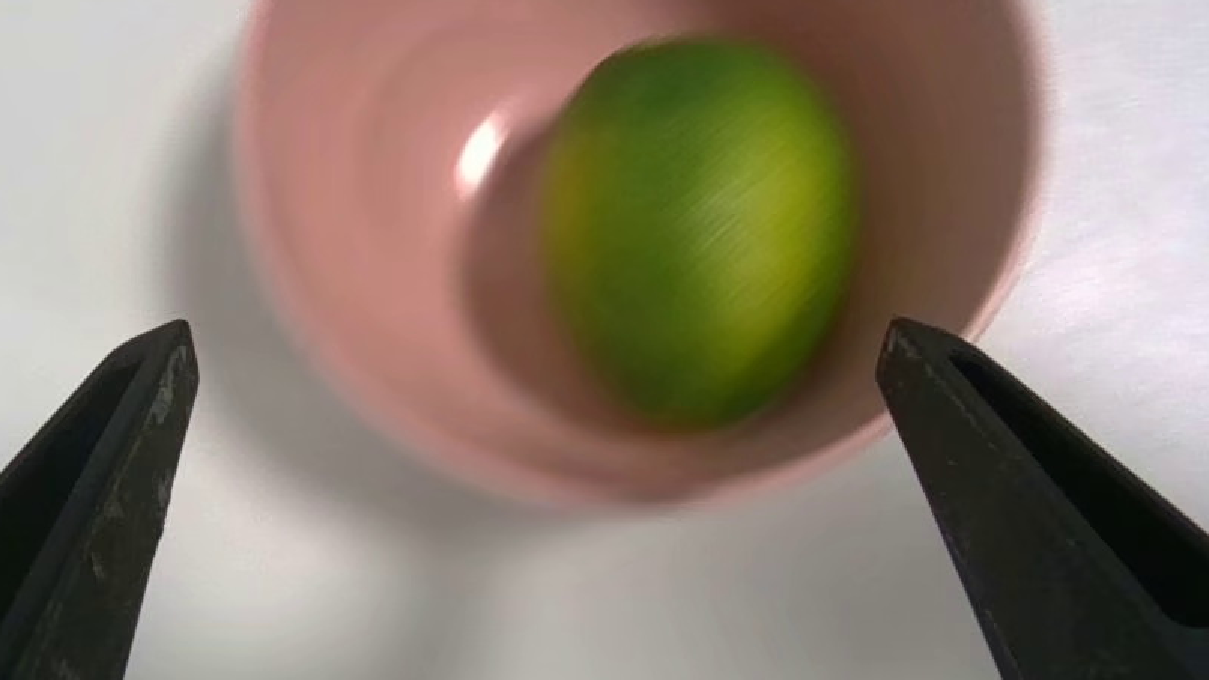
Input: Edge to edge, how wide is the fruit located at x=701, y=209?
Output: roughly 2.5 in
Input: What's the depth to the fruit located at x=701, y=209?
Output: roughly 7.4 in
